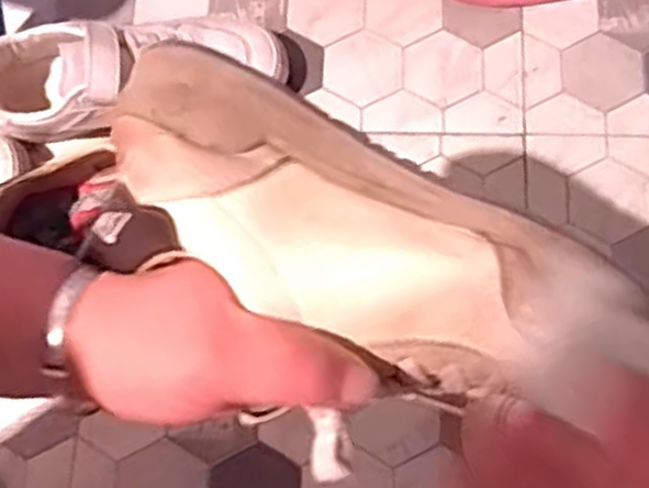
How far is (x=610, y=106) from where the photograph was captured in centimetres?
58.0

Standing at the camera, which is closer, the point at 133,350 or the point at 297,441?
the point at 133,350

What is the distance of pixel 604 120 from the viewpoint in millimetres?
578

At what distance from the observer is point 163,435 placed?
1.830 ft

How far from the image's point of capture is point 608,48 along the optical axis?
589 mm

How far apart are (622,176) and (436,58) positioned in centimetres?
16.2

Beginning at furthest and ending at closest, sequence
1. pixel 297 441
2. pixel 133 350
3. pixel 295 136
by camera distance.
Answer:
pixel 297 441 > pixel 295 136 > pixel 133 350

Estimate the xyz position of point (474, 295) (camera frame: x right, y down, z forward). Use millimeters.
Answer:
(48, 16, 257)

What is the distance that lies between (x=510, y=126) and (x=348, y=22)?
14.8cm

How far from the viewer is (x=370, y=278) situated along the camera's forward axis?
25.5 centimetres

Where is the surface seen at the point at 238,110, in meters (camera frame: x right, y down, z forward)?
(-0.028, -0.045, 0.271)

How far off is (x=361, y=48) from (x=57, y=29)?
0.707 ft

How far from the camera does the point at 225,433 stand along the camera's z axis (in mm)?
551

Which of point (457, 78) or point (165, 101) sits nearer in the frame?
point (165, 101)

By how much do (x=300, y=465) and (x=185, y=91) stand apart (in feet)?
1.08

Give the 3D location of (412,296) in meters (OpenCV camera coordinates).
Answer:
(0.028, 0.016, 0.256)

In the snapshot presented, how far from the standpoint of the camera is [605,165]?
569mm

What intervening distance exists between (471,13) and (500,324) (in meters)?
0.40

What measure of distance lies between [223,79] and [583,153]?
1.224ft

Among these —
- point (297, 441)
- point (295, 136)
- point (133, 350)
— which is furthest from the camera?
point (297, 441)

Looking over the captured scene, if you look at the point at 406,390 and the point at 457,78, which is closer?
the point at 406,390

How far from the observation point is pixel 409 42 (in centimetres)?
60.5

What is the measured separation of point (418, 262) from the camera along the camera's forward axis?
256 millimetres
